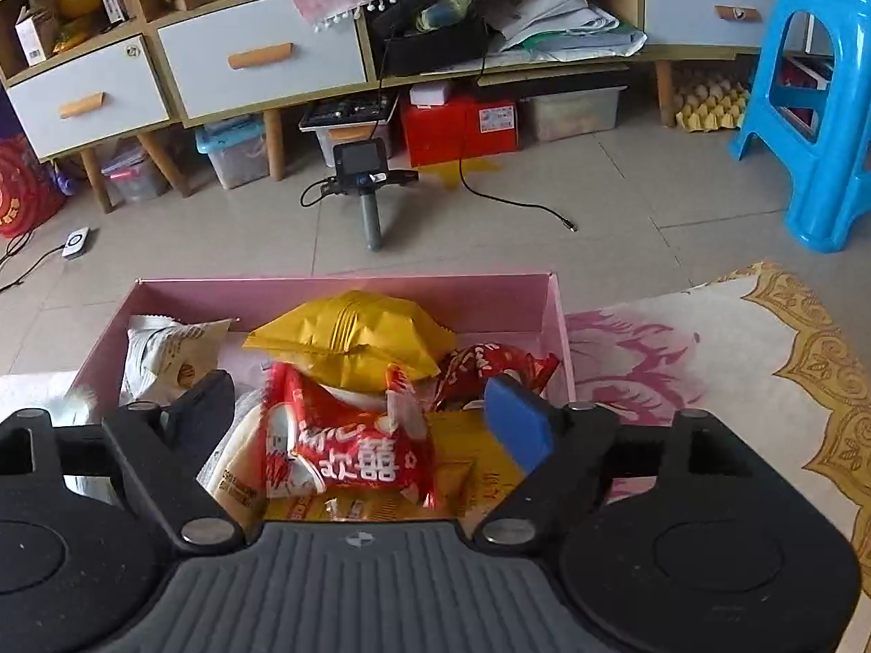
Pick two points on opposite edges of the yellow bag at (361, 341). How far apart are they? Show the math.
True size ≈ 6.9 cm
Endpoints: (266, 323), (443, 358)
Size in pixels = √((443 − 266)² + (358 − 323)²) = 180 px
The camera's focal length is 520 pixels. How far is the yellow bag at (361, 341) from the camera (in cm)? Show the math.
Depth = focal length × true size / size in pixels = 520 × 6.9 / 180 = 19.9 cm
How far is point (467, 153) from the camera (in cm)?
99.8
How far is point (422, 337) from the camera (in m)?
0.188
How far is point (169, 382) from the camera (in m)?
0.235
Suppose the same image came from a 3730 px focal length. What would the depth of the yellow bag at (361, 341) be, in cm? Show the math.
Depth = focal length × true size / size in pixels = 3730 × 6.9 / 180 = 143.0 cm
